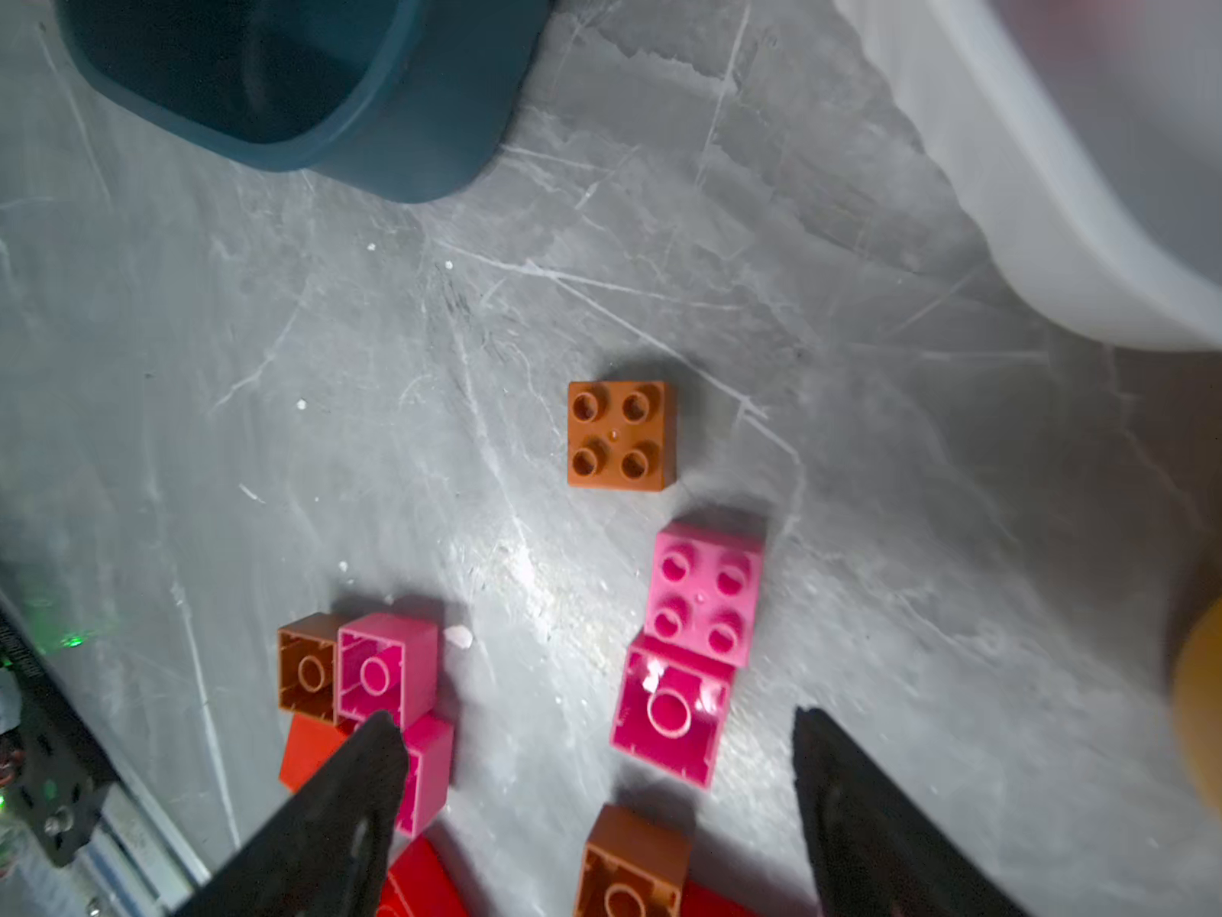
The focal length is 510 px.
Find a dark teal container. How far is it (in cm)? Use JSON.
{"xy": [363, 90], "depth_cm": 12.8}
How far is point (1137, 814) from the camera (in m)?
0.134
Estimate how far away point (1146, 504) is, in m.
0.131
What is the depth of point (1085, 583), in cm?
13.6
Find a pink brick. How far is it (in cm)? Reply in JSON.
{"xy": [704, 565], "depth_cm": 15.2}
